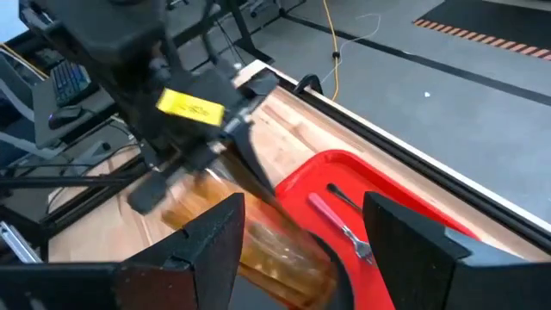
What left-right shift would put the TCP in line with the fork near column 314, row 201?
0.055 metres to the right.
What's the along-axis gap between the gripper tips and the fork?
About 0.379 metres.
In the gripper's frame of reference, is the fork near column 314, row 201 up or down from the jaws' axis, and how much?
0.216 metres down.
